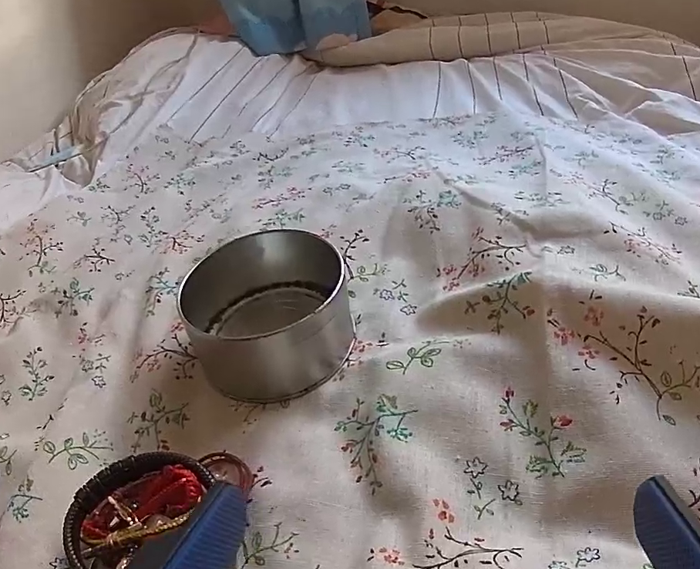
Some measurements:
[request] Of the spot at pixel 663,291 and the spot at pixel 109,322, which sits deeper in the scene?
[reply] spot at pixel 109,322
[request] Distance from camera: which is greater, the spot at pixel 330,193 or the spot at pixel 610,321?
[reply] spot at pixel 330,193
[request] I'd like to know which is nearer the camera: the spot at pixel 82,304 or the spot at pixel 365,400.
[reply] spot at pixel 365,400
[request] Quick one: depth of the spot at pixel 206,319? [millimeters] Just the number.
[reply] 288
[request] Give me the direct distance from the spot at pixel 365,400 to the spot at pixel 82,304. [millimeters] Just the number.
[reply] 285
